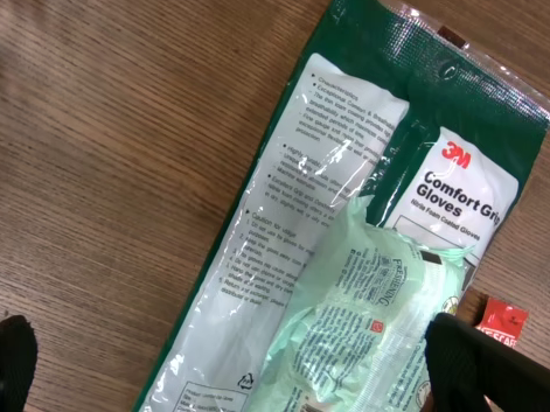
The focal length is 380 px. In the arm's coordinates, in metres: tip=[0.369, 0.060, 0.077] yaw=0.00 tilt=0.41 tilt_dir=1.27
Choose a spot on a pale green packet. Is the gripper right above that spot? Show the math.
Pale green packet: pixel (378, 283)
Spot straight below the gripper: (208, 261)
Error right in the picture ~ 0.065 m
Error up in the picture ~ -0.001 m
Picture right, in the arm's axes = (cos(yaw), sin(yaw)) = (cos(0.00), sin(0.00)) = (1.000, 0.000)
Picture up, in the arm's axes = (-sin(yaw), cos(yaw)) = (0.000, 1.000)
Move = error right * picture right + error up * picture up = 0.065 * (1.000, 0.000) + (-0.001) * (0.000, 1.000) = (0.065, -0.001) m
New position = tip + move = (0.369, 0.060) + (0.065, -0.001) = (0.434, 0.059) m
Length of the move = sqrt(0.065**2 + (-0.001)**2) = 0.065 m
Lined up (within 0.02 m)? 0.065 >= 0.02, so no
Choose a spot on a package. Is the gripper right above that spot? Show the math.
Package: pixel (378, 63)
Spot straight below the gripper: (208, 261)
Error right in the picture ~ 0.080 m
Error up in the picture ~ 0.095 m
Picture right, in the arm's axes = (cos(yaw), sin(yaw)) = (cos(0.00), sin(0.00)) = (1.000, 0.000)
Picture up, in the arm's axes = (-sin(yaw), cos(yaw)) = (0.000, 1.000)
Move = error right * picture right + error up * picture up = 0.080 * (1.000, 0.000) + 0.095 * (0.000, 1.000) = (0.080, 0.095) m
New position = tip + move = (0.369, 0.060) + (0.080, 0.095) = (0.449, 0.155) m
Length of the move = sqrt(0.080**2 + 0.095**2) = 0.124 m
Lined up (within 0.02 m)? 0.124 >= 0.02, so no
